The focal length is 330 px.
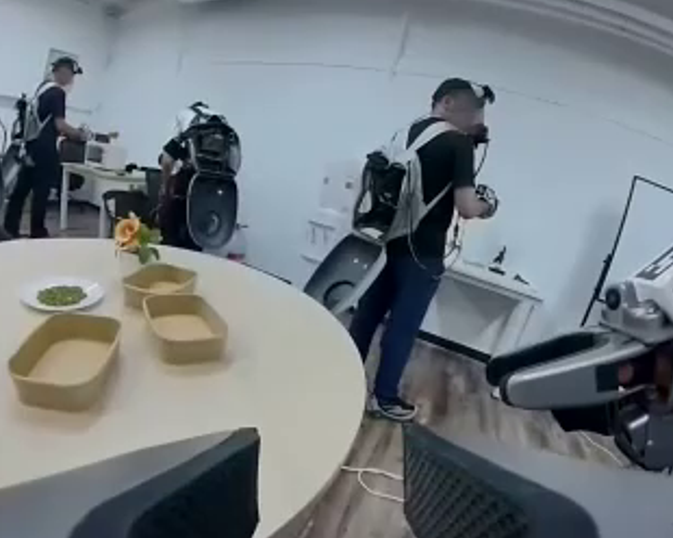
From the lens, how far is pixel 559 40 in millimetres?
2069

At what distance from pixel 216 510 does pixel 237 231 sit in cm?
317.7

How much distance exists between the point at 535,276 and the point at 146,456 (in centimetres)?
275.8

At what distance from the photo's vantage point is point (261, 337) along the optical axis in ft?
1.95

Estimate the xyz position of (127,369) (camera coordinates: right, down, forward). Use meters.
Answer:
(-0.292, 0.142, 0.400)

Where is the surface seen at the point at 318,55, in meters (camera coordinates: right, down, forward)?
(-0.170, -2.039, 2.784)

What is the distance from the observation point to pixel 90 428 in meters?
0.29

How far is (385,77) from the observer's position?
260.8 centimetres

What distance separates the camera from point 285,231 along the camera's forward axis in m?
3.01

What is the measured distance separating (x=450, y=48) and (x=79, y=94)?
15.893ft

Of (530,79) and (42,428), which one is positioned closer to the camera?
(42,428)

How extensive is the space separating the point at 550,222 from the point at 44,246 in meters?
2.91

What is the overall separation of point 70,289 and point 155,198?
2326 mm

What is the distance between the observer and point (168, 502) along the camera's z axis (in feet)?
0.21

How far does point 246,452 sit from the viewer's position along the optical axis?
0.10m

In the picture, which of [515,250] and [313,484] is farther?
[515,250]

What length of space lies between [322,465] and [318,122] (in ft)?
9.68

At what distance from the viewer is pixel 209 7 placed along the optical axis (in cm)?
313.2

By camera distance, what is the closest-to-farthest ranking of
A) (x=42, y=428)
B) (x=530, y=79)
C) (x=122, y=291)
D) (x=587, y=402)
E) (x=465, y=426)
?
(x=587, y=402) → (x=42, y=428) → (x=122, y=291) → (x=465, y=426) → (x=530, y=79)

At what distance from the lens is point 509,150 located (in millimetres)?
2320

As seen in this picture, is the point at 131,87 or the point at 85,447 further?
the point at 131,87

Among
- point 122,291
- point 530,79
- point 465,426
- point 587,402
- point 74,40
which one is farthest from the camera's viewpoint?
point 74,40

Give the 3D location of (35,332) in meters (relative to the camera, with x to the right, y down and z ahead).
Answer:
(-0.410, 0.088, 0.348)
